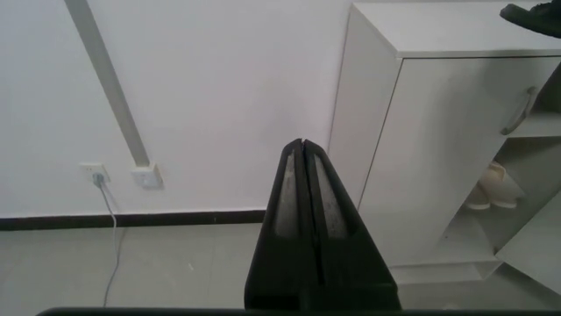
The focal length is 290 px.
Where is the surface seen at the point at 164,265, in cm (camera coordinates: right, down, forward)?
(-38.4, 34.9, 96.6)

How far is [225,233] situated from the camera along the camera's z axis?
1.044 m

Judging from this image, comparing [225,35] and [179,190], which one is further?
[179,190]

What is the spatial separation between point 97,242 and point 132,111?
0.561m

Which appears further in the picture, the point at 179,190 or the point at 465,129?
the point at 179,190

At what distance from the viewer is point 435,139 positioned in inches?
19.51

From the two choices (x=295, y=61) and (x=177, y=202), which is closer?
(x=295, y=61)

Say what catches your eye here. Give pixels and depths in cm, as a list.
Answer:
- handle (521, 111): 46.7 cm

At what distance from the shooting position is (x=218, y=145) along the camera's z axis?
2.739 feet

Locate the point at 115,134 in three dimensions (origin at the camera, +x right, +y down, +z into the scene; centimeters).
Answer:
(-44.9, -7.3, 79.1)

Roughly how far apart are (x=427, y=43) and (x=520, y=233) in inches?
26.05

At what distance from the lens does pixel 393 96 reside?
42.8 cm

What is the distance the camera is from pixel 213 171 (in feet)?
2.973

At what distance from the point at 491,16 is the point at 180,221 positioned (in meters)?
1.027

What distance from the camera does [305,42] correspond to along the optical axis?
0.650 metres

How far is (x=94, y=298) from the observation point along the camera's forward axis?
0.898 meters

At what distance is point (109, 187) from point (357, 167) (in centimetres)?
78.7

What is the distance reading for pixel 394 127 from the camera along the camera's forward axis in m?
0.468
